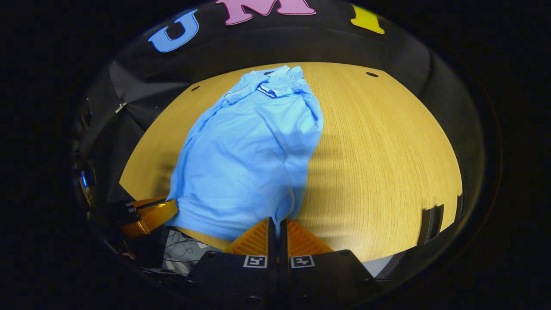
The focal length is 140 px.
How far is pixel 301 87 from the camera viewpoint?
0.294 meters

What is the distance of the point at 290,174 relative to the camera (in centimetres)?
18.3

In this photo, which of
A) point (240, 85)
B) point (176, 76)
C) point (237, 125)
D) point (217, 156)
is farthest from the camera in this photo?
point (176, 76)

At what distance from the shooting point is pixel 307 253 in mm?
74

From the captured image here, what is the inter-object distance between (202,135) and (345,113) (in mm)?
309

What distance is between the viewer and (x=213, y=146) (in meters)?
0.242

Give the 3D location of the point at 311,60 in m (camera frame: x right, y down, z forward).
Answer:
(0.170, -0.527, 0.485)

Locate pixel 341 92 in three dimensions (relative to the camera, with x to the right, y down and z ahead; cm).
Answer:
(17.0, -19.6, 29.3)

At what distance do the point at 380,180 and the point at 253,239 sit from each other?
182 mm

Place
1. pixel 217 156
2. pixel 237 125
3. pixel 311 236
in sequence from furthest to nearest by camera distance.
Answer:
1. pixel 237 125
2. pixel 217 156
3. pixel 311 236

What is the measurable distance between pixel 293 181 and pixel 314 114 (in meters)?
0.156

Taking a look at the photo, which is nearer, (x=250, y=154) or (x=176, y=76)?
(x=250, y=154)

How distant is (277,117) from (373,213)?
0.246m

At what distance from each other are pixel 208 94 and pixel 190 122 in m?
0.191

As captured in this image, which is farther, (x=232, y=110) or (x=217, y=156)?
(x=232, y=110)

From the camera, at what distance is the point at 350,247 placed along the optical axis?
11.4cm

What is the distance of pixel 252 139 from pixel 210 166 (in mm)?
89

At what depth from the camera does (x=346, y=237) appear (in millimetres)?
124

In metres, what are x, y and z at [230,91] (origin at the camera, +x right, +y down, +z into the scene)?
(-0.144, -0.240, 0.376)

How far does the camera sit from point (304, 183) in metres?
0.175

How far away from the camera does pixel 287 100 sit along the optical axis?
28.7cm

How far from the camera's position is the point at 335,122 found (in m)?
0.232

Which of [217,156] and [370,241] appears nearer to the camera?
[370,241]
